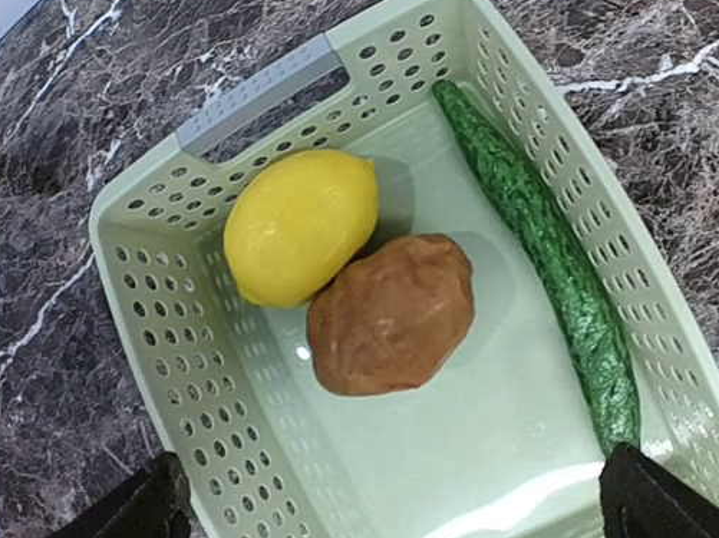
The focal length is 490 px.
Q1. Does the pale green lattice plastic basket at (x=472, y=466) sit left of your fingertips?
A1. No

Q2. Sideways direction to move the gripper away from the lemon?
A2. Right

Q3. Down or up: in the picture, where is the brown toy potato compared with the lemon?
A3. Down

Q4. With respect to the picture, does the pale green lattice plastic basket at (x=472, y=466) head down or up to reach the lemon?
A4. Up

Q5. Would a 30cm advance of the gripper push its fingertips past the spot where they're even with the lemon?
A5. Yes

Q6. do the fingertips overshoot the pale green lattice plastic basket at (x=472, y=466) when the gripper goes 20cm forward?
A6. Yes

